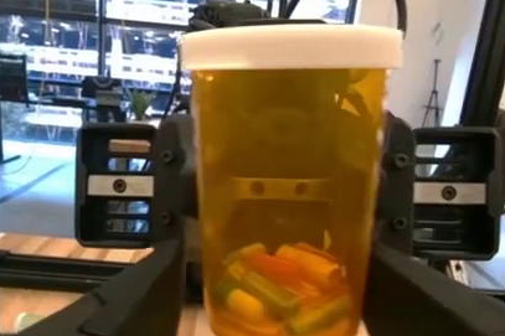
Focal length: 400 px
How long is the white cap at <282, 46> in reality in cm? Reply in plain English.
Probably 4.2 centimeters.

Checking: how far is the white cap at <282, 46> from my camera right now in cm? Reply in plain English.
It's roughly 6.9 centimeters from the lens.

